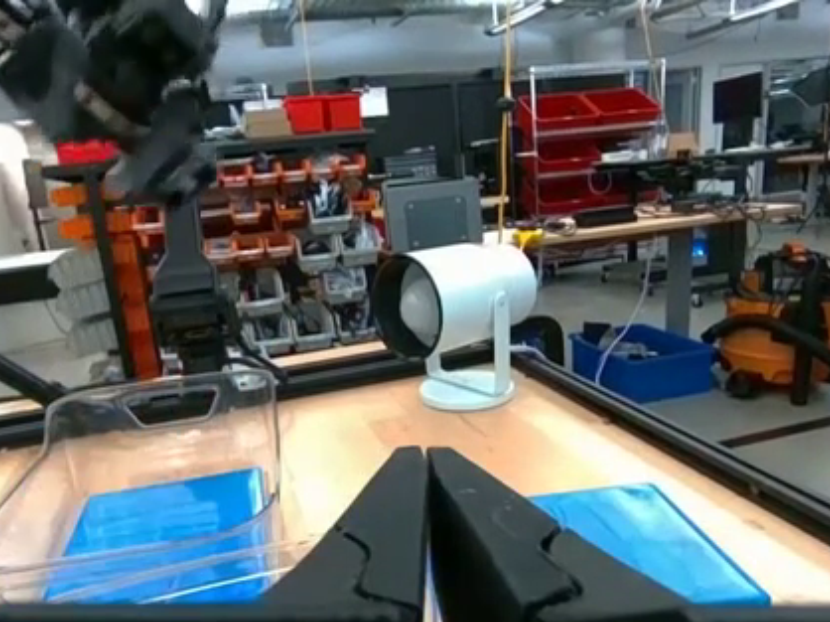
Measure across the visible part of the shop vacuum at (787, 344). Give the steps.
Real size ≈ 58.5 cm
Opposite edges: (757, 259), (807, 399)
Size in pixels = √((807 − 757)² + (399 − 259)²) = 149 px
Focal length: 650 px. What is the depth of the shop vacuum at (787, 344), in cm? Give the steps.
Distance = focal length × real size / size in pixels = 650 × 58.5 / 149 = 255.2 cm
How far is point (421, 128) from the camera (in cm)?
452.8
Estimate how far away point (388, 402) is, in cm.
69.3
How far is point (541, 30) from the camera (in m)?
4.610
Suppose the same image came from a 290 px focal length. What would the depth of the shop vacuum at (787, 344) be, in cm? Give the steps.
Distance = focal length × real size / size in pixels = 290 × 58.5 / 149 = 113.9 cm
